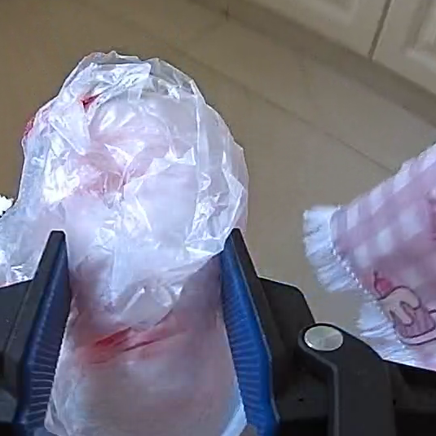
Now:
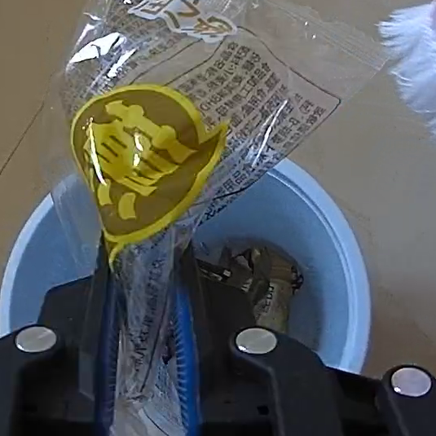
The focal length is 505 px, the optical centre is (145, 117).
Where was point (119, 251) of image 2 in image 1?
moved
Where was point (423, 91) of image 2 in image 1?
[317, 253]
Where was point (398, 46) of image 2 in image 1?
[311, 226]
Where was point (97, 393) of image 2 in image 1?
on the gripper
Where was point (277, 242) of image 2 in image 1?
hidden
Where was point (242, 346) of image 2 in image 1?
on the gripper
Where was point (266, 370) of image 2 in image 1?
on the gripper
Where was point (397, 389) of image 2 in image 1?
on the gripper
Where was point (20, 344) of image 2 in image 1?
on the gripper
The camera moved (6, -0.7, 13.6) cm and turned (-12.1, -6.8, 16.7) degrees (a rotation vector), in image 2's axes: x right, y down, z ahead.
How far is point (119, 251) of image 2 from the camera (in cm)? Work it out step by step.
Same point in image 1: it moved, so can't triangulate
Depth ~ 10.2 cm
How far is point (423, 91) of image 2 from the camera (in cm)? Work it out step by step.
Same point in image 1: (317, 253)
Lens distortion: too large to triangulate
Depth ~ 14.8 cm
